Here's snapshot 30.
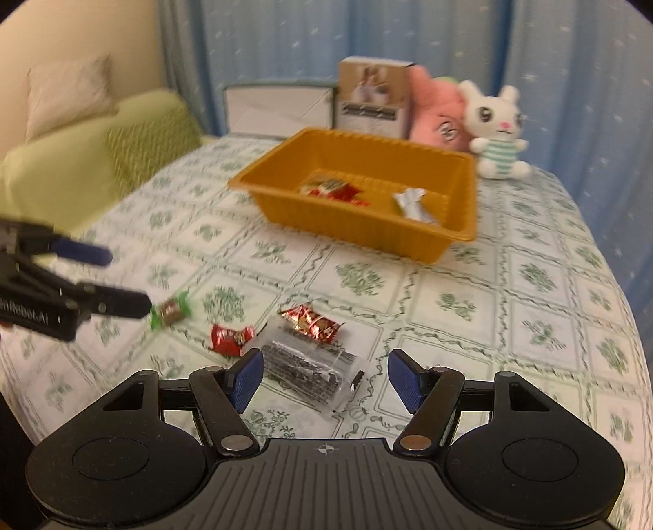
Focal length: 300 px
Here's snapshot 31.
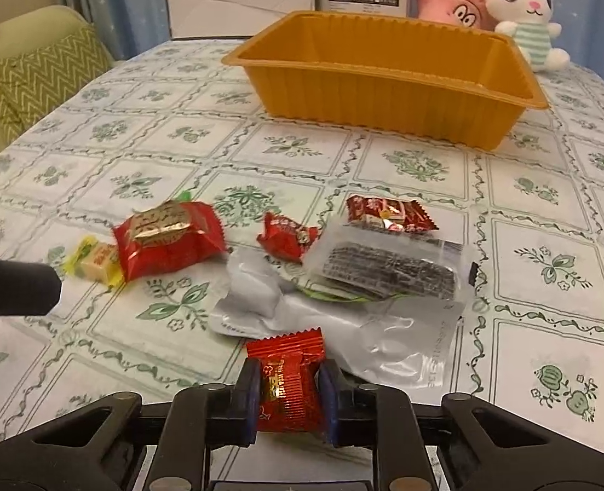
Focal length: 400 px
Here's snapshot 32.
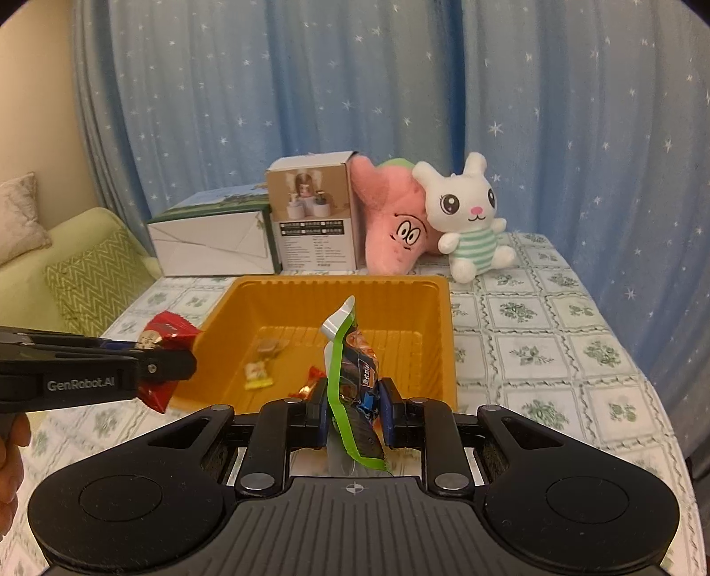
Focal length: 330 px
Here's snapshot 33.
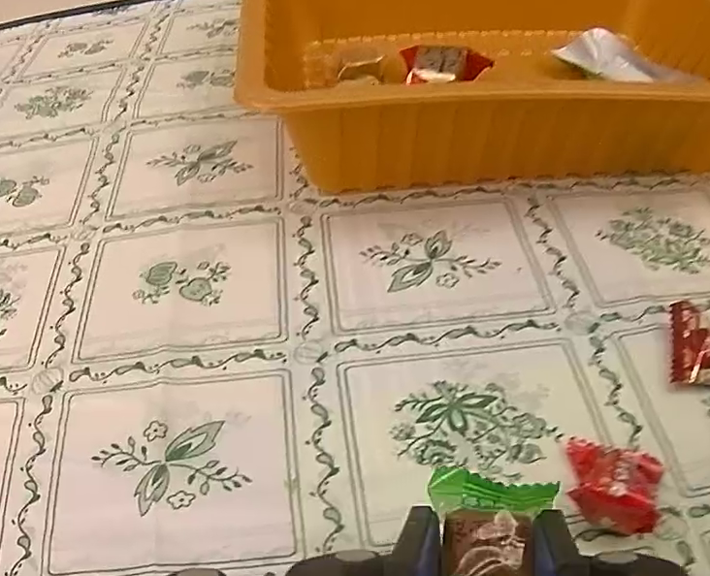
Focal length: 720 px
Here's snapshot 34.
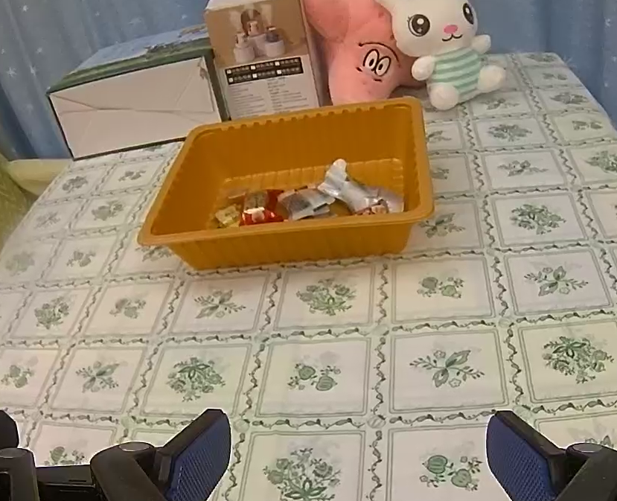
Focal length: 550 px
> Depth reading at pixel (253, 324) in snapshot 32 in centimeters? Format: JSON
{"value_cm": 43}
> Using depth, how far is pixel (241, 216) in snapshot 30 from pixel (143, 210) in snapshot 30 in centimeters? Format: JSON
{"value_cm": 18}
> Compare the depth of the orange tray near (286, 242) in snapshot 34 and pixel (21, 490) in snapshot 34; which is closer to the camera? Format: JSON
{"value": "pixel (21, 490) in snapshot 34"}
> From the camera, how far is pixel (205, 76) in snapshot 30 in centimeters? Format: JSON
{"value_cm": 112}
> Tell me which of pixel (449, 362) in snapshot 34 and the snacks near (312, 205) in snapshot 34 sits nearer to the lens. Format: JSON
{"value": "pixel (449, 362) in snapshot 34"}
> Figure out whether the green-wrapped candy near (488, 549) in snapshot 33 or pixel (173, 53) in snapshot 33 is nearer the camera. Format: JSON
{"value": "green-wrapped candy near (488, 549) in snapshot 33"}
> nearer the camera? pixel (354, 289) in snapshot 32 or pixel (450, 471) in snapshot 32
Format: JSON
{"value": "pixel (450, 471) in snapshot 32"}
